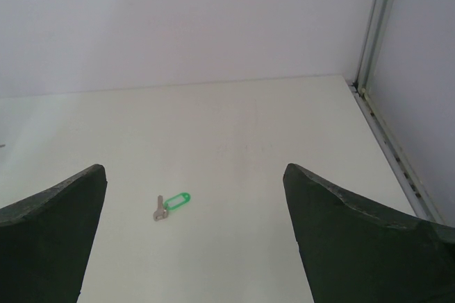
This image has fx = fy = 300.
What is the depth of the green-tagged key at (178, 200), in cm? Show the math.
Real size ≈ 4.9 cm
Opposite edges: (164, 207), (190, 195)
Size in the image = √((190 - 164)² + (207 - 195)²) = 29 px
Depth = focal length · real size / size in the image = 300 · 4.9 / 29 = 50.7 cm
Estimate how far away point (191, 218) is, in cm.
48.5
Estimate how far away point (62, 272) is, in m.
0.100
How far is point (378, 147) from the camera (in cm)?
54.7
